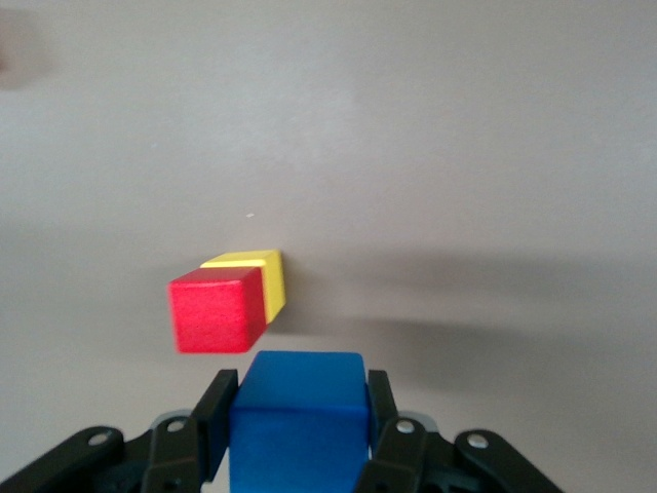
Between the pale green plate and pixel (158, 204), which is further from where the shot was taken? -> This image doesn't seem to have a pale green plate in it.
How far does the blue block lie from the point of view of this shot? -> 134 millimetres
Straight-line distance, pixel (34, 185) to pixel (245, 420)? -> 348 millimetres
